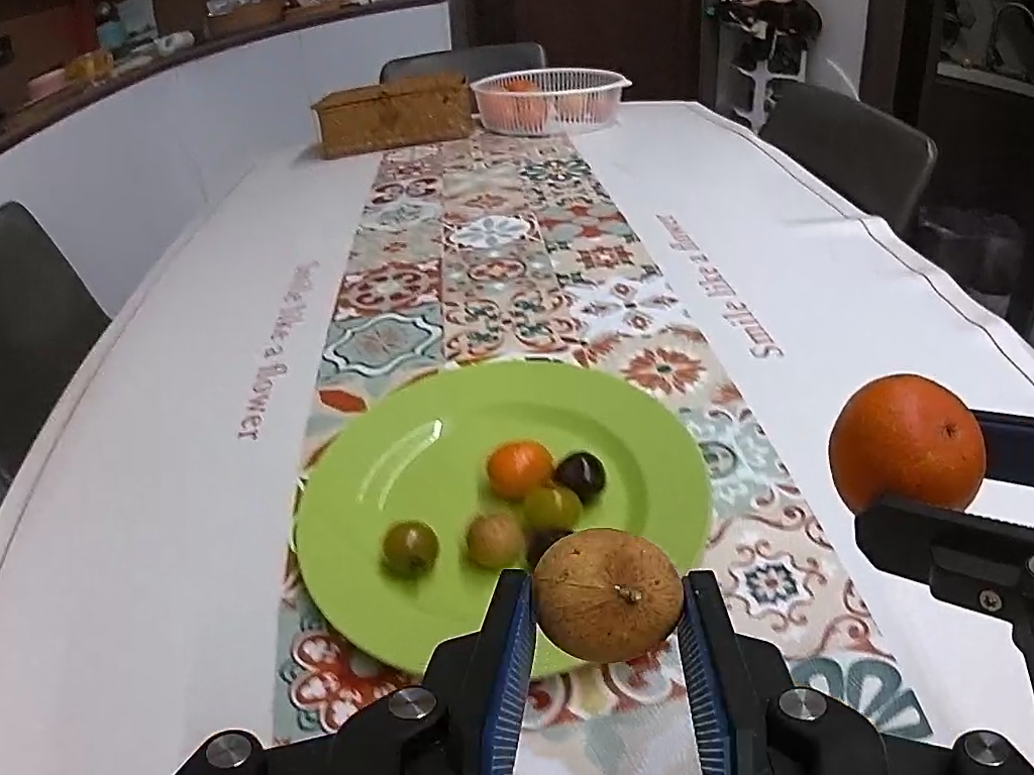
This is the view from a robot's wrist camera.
Suppose a half-photo thumbnail must include the larger orange seen at <907, 439>. Which half, right or left, should it show? right
From the camera's view, which side of the larger orange seen at <907, 439> should you push, left or right, to slide it away from the brown round fruit seen at <610, 598>? left
